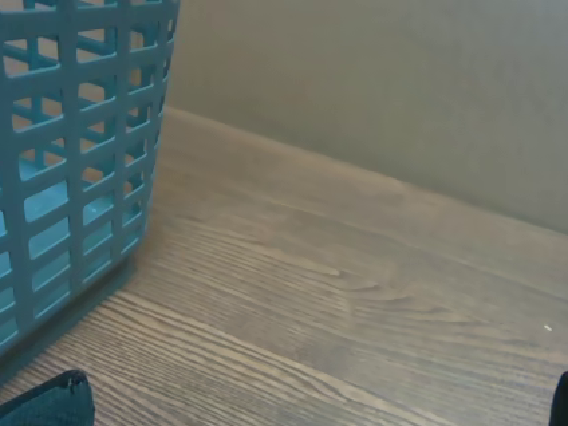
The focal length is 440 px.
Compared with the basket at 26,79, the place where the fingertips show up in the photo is lower.
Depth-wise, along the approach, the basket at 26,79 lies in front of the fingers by 0.11m.
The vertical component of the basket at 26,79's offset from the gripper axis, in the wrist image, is 0.05m up.
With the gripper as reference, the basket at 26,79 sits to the left.
